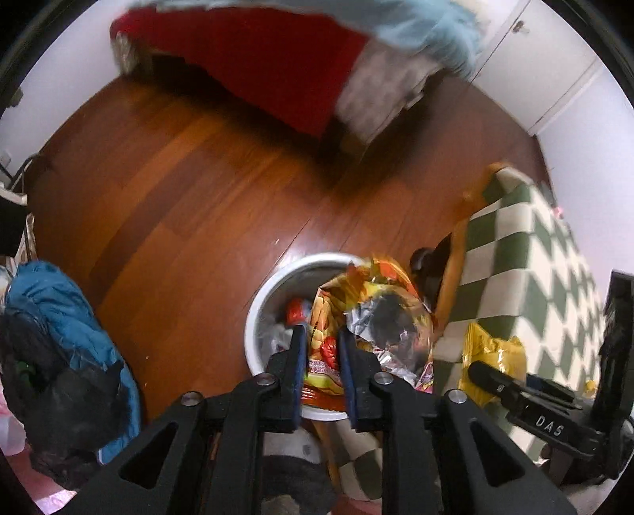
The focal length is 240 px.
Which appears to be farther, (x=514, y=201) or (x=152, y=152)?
(x=152, y=152)

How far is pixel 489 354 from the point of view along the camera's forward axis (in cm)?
15.4

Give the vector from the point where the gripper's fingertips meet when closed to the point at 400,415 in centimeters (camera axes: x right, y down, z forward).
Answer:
(2.3, 0.7, -7.4)

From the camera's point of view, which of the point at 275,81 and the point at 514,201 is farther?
the point at 275,81

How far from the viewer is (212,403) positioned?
2.59 inches

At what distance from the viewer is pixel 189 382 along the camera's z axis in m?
0.49

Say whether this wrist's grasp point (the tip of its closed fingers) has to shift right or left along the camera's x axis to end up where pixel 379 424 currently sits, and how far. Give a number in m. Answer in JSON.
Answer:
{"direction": "right", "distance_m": 0.019}

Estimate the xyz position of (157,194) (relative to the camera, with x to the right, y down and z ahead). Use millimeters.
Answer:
(-504, -229, 611)

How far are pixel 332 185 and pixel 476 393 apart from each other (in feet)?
2.25

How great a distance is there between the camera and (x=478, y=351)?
0.16m

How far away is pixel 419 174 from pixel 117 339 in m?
1.14

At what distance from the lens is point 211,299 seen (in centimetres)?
56.5

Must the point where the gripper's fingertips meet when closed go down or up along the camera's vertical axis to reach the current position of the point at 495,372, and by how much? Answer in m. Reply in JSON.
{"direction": "down", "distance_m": 0.044}

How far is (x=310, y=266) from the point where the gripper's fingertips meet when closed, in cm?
23.2

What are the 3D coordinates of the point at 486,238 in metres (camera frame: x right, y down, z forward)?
(0.303, -0.053, 0.361)

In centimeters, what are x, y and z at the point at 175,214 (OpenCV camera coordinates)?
(-41.7, -15.7, 60.7)

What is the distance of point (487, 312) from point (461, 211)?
69.0 cm

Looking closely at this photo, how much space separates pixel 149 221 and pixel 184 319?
0.32m

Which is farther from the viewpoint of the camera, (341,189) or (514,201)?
(341,189)

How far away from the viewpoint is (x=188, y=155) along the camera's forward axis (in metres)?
0.67

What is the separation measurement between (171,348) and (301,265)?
1.420ft

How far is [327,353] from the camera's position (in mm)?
109

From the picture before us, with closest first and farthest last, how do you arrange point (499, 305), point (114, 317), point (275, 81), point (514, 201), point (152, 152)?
1. point (499, 305)
2. point (514, 201)
3. point (114, 317)
4. point (275, 81)
5. point (152, 152)

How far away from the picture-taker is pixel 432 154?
0.89 meters

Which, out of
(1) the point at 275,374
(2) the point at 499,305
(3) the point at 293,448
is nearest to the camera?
(1) the point at 275,374

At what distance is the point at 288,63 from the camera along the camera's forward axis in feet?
1.59

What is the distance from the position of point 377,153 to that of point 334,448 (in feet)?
2.96
